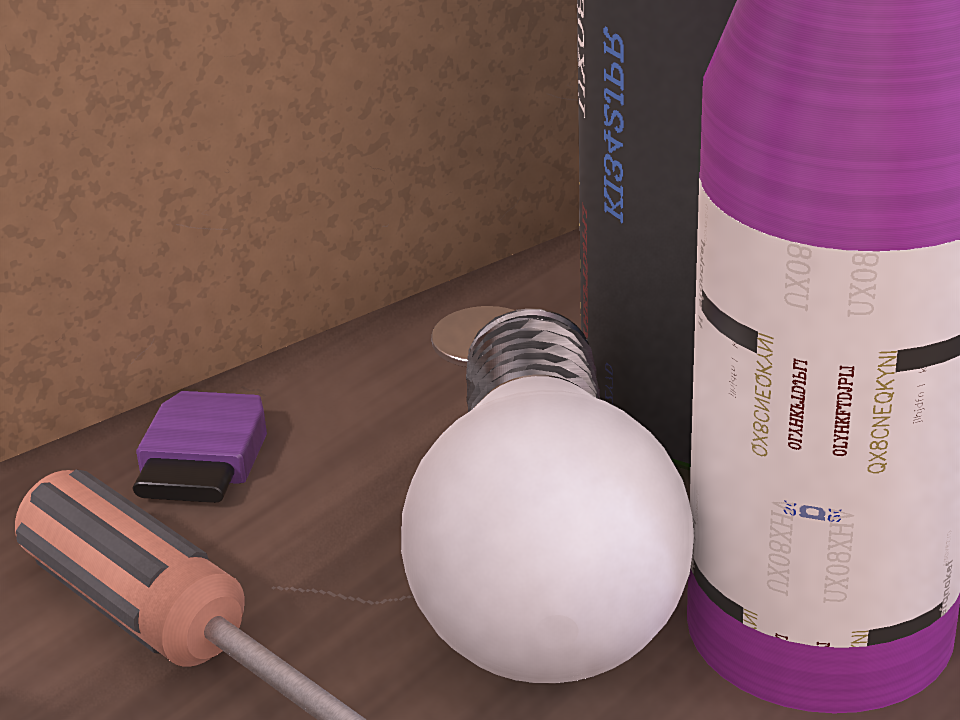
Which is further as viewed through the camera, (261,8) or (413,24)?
(413,24)

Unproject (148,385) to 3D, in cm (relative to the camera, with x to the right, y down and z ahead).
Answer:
(-7.4, 0.6, 38.7)

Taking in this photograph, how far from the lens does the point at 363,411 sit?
1.253ft

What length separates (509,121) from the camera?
16.50 inches

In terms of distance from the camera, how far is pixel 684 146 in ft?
1.04

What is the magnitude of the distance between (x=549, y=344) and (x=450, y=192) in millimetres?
95

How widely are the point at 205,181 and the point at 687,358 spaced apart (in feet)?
0.37

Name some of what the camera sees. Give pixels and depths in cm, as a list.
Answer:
- bulb (544, 514): 27.7 cm

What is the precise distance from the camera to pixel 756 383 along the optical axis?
0.27 m

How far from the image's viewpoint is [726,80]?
0.25 metres

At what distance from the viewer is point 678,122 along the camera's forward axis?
0.31m

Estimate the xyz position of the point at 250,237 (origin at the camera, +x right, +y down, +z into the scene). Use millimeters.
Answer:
(-51, -27, 387)

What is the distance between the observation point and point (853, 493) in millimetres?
273

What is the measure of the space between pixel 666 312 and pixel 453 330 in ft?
0.26

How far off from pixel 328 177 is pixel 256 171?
0.76 inches

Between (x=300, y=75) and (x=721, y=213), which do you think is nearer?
(x=721, y=213)

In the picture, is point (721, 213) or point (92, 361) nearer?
point (721, 213)

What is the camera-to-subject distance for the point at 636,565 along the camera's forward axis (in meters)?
0.28
